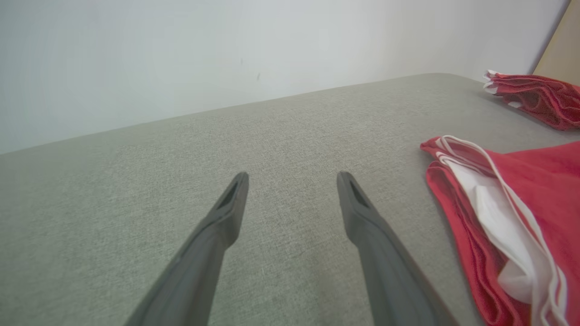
Tell me the distance between the surface at (516, 217) and the surface at (257, 133).
About 24.6 cm, straight-line.

Tell me the distance between the surface at (289, 124) and the surface at (497, 54).
About 102.5 cm, straight-line.

Tell me the distance between the surface at (64, 314) and the surface at (333, 194).
About 19.6 cm, straight-line.

How much extra depth does the surface at (497, 54) have over the surface at (333, 194)?
By about 60.9 cm.

What's the depth to the surface at (64, 314)?
About 11.8 cm from the camera.

Which one is more in the foreground, the surface at (464, 159) or the surface at (257, 133)?
Going with the surface at (464, 159).

depth of the surface at (289, 124) relative to the surface at (516, 217), how much more
The gap is 14.6 cm.

